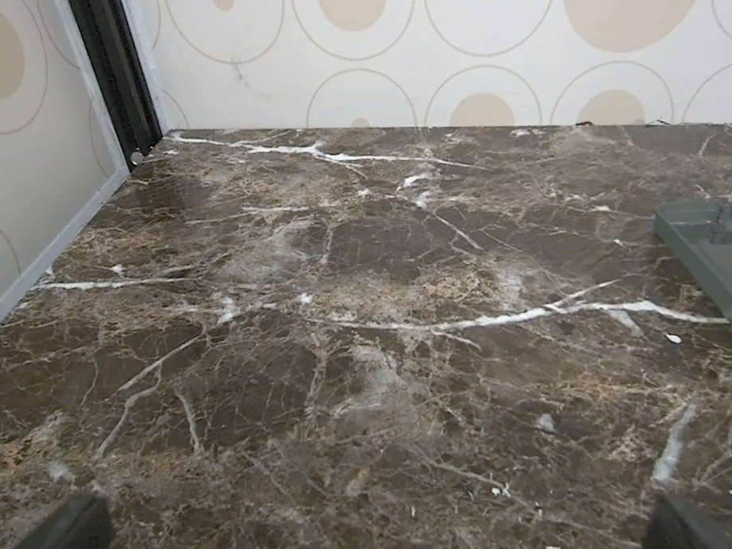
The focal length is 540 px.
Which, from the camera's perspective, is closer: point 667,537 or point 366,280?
point 667,537

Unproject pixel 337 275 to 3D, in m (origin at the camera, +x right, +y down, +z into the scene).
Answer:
(-0.016, -0.001, 0.318)

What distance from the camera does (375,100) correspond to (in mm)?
473

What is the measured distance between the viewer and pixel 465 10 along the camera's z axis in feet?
1.38

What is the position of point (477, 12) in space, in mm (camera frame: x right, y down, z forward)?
(91, -201, 421)

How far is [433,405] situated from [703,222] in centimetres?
20.4

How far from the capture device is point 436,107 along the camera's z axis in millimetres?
471

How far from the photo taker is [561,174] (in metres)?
0.38

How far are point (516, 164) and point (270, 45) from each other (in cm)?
23.1

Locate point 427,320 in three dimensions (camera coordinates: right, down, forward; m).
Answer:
(0.033, 0.021, 0.287)

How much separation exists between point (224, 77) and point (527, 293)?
33.1cm

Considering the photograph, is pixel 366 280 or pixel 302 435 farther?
pixel 366 280

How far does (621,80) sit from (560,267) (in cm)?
22.7

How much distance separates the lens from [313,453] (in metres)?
0.24

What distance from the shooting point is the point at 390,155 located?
418 mm

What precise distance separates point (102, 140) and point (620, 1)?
1.474ft

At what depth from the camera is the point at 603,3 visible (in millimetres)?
408

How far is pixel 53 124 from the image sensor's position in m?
0.42

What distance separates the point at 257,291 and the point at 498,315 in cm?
13.5

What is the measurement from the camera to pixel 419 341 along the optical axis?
0.28 meters

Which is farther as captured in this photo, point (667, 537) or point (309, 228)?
point (309, 228)

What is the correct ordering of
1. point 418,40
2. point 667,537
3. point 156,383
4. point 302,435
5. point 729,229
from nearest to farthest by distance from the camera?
point 667,537 → point 302,435 → point 156,383 → point 729,229 → point 418,40

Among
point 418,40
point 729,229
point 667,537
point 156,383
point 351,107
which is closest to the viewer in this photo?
point 667,537
